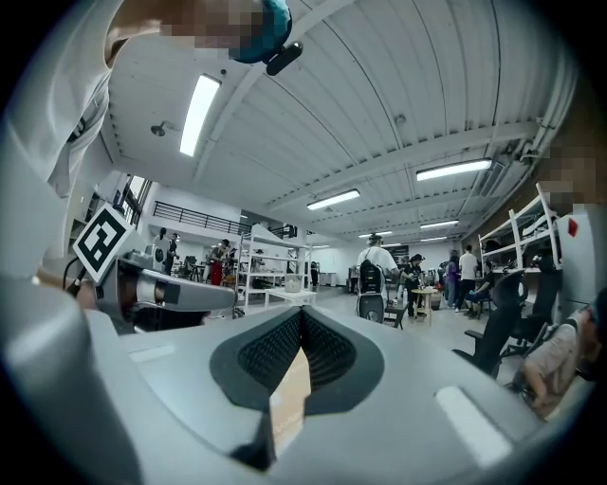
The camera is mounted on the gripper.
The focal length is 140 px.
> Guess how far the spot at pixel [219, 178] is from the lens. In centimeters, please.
about 271.1 centimeters
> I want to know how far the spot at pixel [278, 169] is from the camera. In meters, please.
about 2.437 meters
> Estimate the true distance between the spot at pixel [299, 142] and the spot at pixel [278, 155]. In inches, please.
about 17.3 inches
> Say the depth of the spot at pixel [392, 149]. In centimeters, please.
about 171.6 centimeters
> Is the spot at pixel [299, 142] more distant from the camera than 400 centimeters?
no
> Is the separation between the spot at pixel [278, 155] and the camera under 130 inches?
yes
